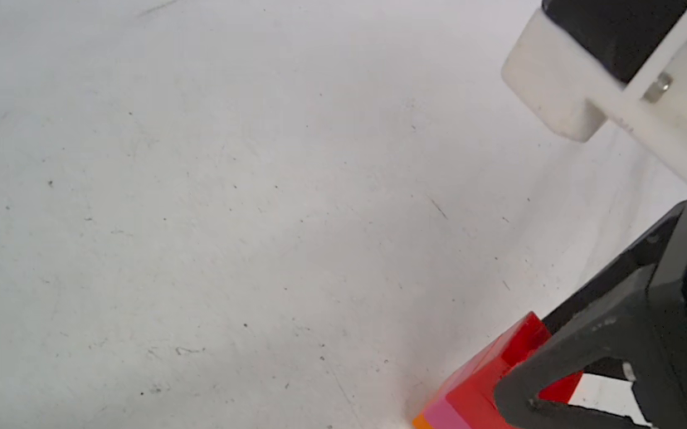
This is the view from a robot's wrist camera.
Estimate the distance from the camera to pixel (149,109). (in cm) Just the number. 28.2
Estimate the distance from the camera to pixel (80,354). (in cm) Just the number. 20.8
Estimate the distance from the camera to pixel (91,17). (in cm) Just the number. 29.8
